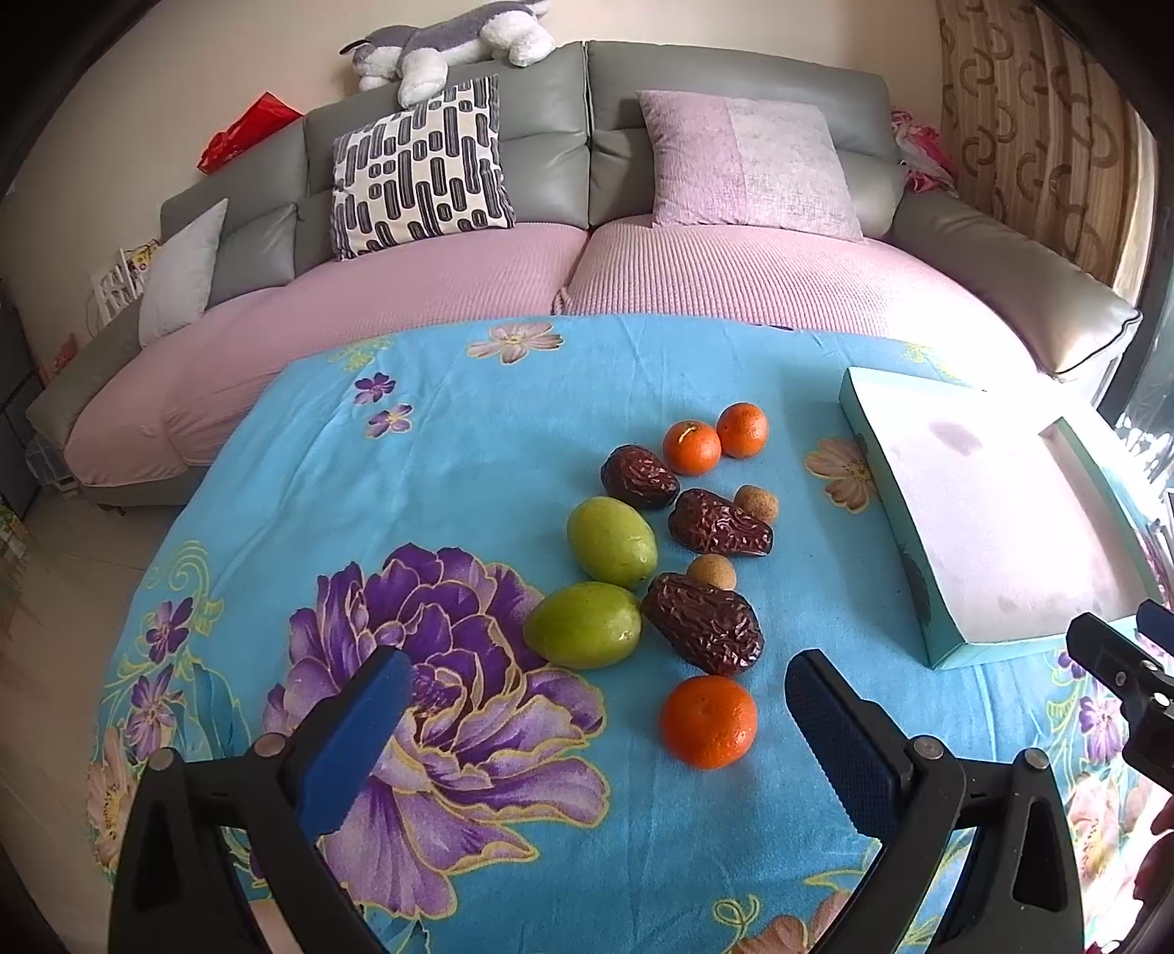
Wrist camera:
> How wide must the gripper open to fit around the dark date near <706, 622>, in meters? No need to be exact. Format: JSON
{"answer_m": 0.03}
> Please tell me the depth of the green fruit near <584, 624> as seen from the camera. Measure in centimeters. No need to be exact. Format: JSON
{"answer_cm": 18}
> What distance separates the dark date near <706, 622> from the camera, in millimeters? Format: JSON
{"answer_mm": 177}
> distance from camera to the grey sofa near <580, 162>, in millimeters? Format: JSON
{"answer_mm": 765}
